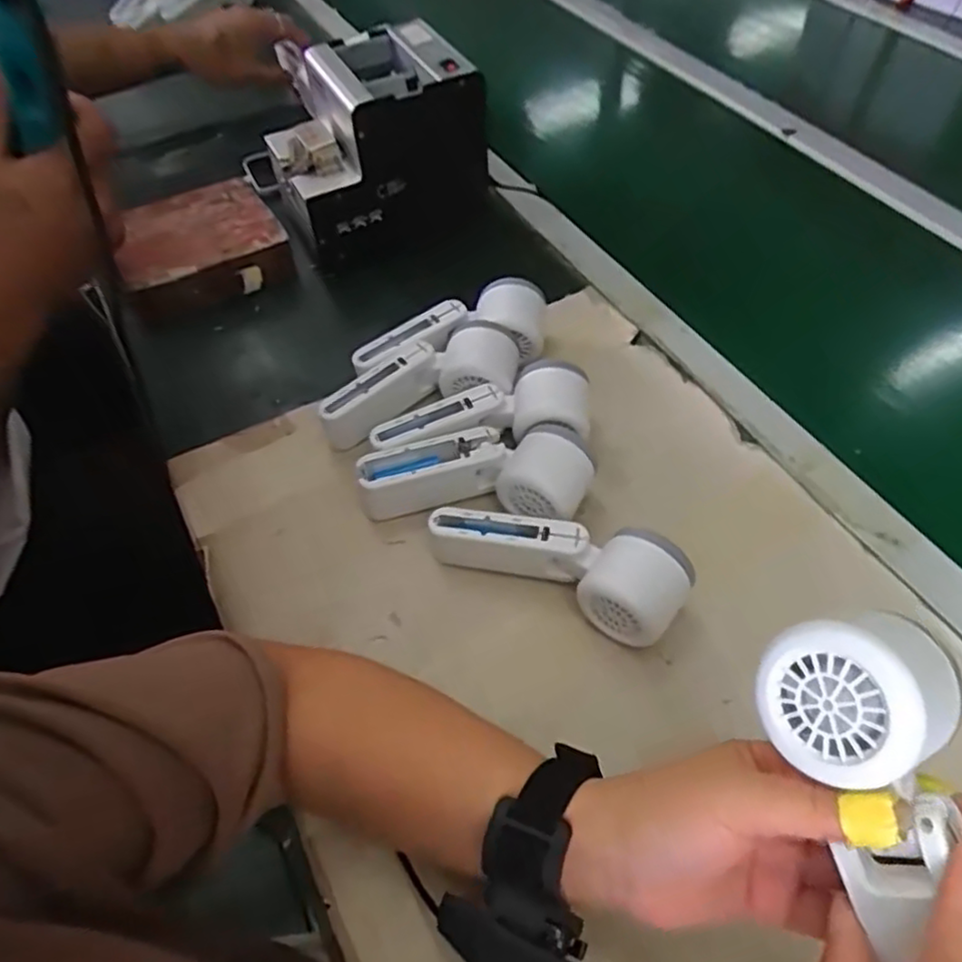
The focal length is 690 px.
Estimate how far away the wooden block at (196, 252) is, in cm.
65.6
